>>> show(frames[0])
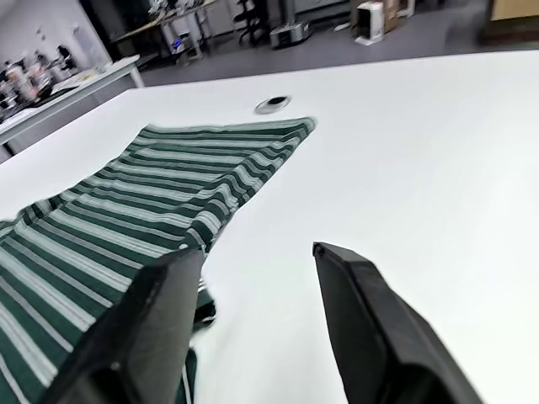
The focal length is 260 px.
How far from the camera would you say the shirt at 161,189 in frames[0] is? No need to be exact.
Approx. 13 inches.
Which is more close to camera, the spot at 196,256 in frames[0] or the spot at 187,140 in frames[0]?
The spot at 196,256 in frames[0].
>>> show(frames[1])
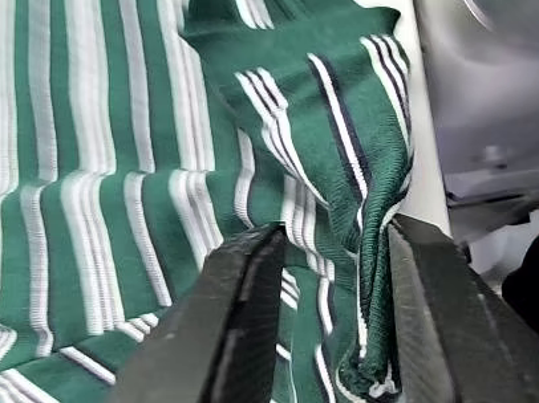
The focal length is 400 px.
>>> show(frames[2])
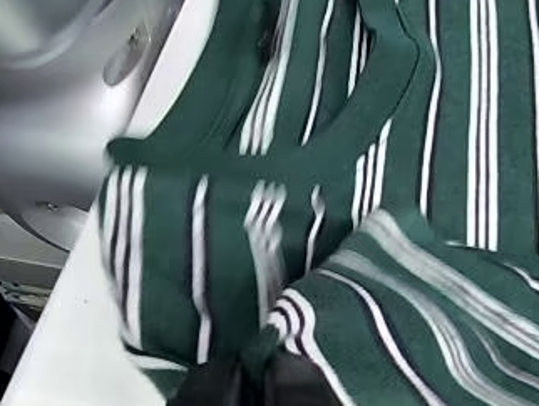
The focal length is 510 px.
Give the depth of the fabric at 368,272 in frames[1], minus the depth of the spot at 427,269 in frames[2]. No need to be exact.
-2 inches.
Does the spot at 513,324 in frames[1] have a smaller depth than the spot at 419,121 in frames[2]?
Yes.
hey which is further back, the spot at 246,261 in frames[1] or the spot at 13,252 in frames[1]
The spot at 13,252 in frames[1].
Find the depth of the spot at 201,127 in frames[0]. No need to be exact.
Approx. 17 inches.
